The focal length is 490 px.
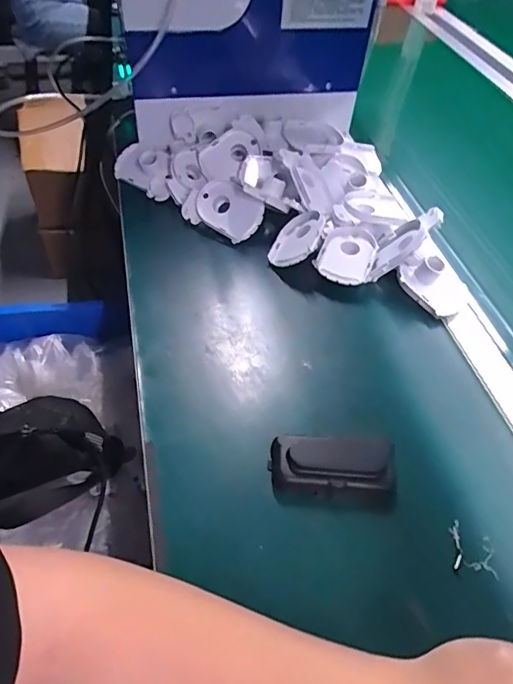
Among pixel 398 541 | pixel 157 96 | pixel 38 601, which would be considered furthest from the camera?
pixel 157 96

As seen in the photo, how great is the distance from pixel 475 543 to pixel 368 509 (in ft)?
0.297

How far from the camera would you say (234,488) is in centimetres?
42.0

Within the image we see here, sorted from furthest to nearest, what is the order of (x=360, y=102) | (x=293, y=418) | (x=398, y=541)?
1. (x=360, y=102)
2. (x=293, y=418)
3. (x=398, y=541)

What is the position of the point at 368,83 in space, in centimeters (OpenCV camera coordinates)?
(29.1, -67.5, 127.6)

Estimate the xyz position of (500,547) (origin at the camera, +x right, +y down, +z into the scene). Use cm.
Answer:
(19.9, 16.8, 40.0)

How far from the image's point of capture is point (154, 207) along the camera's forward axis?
0.651m

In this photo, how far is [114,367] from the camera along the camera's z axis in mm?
719

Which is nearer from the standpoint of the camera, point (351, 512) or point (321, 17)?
point (351, 512)

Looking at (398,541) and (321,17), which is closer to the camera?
(398,541)

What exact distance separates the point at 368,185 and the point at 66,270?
1.138 meters

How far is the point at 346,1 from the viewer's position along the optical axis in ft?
1.916

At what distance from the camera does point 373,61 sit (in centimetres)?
122.6

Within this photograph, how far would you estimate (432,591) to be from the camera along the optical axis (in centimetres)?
37.8

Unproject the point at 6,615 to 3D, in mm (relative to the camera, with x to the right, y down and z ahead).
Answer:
(-122, 134, 239)

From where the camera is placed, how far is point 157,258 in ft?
1.960

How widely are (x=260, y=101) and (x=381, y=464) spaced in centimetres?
49.2

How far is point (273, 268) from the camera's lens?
584 millimetres

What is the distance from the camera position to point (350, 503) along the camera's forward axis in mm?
407

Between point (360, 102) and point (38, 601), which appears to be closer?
point (38, 601)

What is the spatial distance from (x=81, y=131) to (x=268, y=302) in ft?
2.030

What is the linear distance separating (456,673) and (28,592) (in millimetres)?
234

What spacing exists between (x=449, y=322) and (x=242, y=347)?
0.781ft
